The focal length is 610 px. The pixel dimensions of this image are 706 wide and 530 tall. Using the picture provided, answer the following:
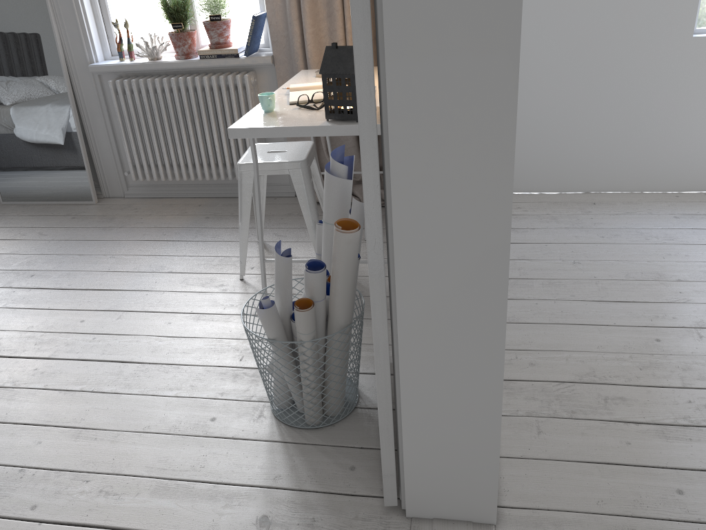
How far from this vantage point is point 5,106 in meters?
3.66

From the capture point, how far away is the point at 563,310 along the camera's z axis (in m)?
2.36

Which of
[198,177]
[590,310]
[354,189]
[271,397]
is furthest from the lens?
[198,177]

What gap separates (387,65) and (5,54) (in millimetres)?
3340

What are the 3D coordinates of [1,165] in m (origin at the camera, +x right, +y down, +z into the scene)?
(-2.20, -0.61, 3.83)

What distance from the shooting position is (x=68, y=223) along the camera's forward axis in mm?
3559

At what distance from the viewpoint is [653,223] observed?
118 inches

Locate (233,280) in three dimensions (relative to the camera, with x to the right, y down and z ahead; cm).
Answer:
(-54, 8, 278)

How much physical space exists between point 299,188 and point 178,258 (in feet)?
2.71

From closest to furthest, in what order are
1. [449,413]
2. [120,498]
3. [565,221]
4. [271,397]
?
1. [449,413]
2. [120,498]
3. [271,397]
4. [565,221]

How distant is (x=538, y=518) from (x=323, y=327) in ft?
2.44

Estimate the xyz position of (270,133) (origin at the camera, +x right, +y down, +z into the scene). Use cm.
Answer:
(-28, -44, 210)

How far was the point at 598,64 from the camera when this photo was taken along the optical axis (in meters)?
3.10

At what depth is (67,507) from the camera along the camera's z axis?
167cm

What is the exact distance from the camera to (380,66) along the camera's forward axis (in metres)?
1.08

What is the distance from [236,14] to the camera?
339 cm

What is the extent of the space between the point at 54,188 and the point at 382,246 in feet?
10.7

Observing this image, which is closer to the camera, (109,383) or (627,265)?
(109,383)

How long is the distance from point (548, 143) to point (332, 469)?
2.31 meters

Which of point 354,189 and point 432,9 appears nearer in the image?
point 432,9

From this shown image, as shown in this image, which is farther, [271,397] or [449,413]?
[271,397]

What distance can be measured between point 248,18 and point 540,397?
2585 mm

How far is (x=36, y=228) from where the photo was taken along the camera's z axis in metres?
3.52
